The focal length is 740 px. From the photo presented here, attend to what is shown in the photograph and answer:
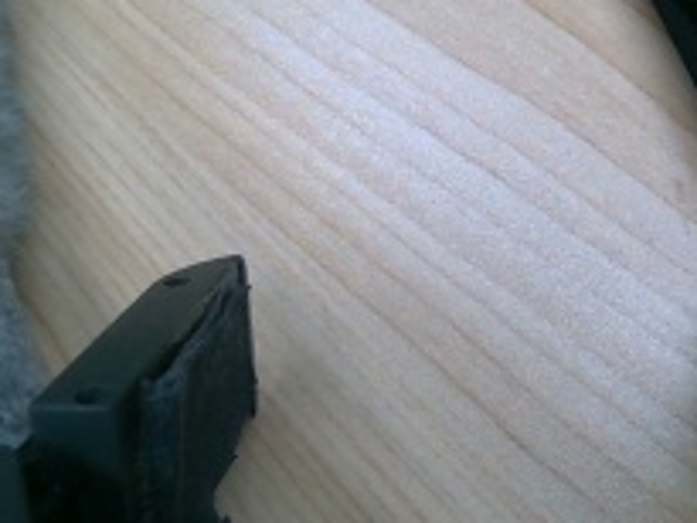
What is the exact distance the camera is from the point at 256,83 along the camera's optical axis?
0.130 m

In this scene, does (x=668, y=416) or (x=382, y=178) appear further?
(x=382, y=178)

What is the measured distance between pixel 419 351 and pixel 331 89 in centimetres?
4.9

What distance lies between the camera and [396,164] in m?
0.120

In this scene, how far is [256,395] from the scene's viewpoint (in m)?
0.106

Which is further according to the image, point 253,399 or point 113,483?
point 253,399

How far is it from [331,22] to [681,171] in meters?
0.067

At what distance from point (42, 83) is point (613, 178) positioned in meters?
0.099

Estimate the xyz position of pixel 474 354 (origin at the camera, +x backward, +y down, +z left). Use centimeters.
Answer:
(-10.5, 1.3, -1.8)

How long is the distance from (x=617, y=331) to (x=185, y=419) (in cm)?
6.3

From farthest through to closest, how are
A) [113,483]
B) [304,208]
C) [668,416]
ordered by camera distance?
[304,208] → [668,416] → [113,483]

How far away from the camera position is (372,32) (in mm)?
132

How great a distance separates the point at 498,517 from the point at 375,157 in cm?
5.8

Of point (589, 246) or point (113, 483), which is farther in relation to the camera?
point (589, 246)

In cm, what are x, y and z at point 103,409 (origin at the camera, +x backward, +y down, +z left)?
(-6.3, 1.2, 1.9)

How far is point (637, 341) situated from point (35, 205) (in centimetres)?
9.6

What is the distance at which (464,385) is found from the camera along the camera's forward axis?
0.339ft

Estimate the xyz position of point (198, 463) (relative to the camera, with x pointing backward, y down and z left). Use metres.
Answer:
(-0.074, 0.019, 0.014)

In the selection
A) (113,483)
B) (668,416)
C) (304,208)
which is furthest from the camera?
(304,208)

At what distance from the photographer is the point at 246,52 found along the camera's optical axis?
0.436ft

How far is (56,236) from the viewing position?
0.399 feet

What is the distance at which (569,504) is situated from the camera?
95mm

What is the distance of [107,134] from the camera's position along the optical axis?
12.9 cm
